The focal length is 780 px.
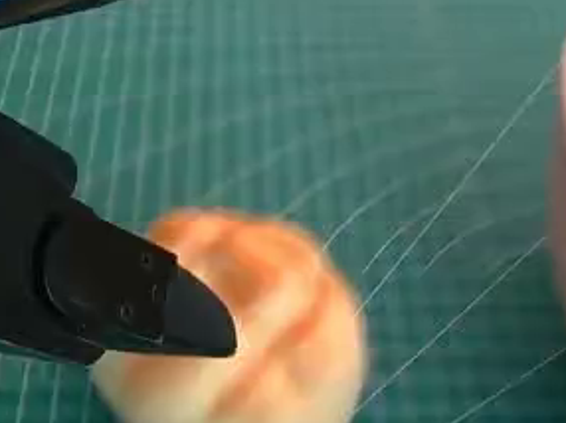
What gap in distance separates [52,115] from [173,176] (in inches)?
2.25

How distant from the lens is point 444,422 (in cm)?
23.7

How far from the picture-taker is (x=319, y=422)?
0.196 metres

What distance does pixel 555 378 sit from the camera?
24.7 cm

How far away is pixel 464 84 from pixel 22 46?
18.7 cm

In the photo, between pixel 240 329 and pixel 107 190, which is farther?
pixel 107 190

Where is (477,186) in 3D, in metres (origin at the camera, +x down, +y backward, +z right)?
(-0.010, -0.293, 0.073)

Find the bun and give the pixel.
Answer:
(238, 366)

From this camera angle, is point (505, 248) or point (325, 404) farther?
point (505, 248)

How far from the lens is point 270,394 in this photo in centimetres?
19.1

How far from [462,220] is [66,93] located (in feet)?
0.529

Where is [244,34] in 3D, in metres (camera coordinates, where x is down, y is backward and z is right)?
(-0.078, -0.337, -0.017)

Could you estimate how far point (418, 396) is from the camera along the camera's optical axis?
0.241m

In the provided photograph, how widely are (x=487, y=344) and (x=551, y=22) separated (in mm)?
177

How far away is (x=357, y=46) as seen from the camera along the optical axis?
337 mm

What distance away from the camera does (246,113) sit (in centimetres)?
30.8

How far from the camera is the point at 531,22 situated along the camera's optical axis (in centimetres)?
35.7
